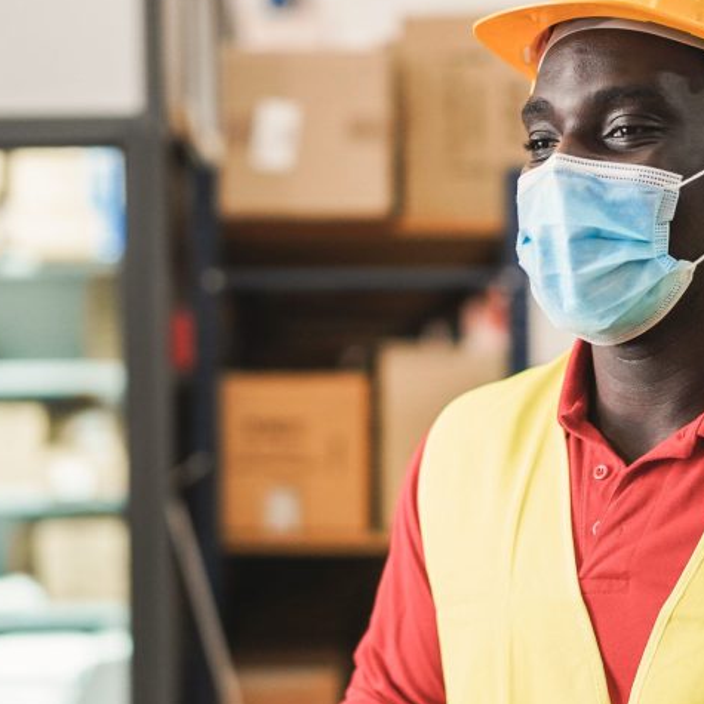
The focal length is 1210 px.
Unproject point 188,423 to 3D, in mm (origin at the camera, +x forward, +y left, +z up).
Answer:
(3653, 487, -213)

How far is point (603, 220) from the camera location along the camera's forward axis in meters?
1.18

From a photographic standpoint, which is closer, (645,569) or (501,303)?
(645,569)

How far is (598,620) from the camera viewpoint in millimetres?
1120

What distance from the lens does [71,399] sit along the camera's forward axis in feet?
11.9

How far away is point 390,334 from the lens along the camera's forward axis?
4.96 metres

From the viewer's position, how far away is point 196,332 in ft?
11.8

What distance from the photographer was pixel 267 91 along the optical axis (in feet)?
11.8

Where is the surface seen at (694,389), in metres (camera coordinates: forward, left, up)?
(1.19, -0.34, -0.04)

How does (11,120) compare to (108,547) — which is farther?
(108,547)

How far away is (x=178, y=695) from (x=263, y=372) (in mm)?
1790

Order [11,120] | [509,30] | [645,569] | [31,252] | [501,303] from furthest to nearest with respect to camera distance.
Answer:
[501,303] > [31,252] > [11,120] > [509,30] > [645,569]

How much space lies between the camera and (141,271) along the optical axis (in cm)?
289

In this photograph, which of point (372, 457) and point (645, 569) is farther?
point (372, 457)

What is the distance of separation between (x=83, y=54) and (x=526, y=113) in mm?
1932

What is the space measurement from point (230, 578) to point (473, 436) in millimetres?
2990

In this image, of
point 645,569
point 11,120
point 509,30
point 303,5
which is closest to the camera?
point 645,569

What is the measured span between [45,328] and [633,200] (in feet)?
8.43

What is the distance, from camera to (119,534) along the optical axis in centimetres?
355

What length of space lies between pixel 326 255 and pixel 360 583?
120 cm

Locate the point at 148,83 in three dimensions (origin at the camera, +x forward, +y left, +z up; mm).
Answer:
(2899, 479, 634)

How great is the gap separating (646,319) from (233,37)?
13.0 feet

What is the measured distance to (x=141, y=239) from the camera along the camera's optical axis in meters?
2.89
